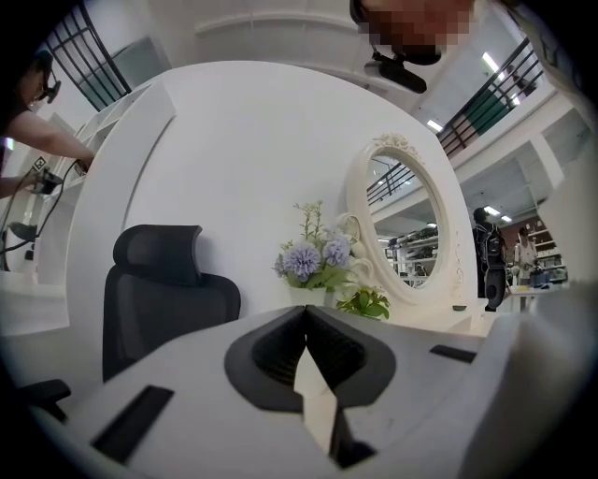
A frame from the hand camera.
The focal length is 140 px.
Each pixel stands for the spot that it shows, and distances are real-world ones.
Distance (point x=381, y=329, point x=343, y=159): 571 mm.
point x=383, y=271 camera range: 360 mm.
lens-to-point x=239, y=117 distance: 514 mm.
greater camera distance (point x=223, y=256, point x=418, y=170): Point x=418, y=170.
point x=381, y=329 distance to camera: 64 mm.
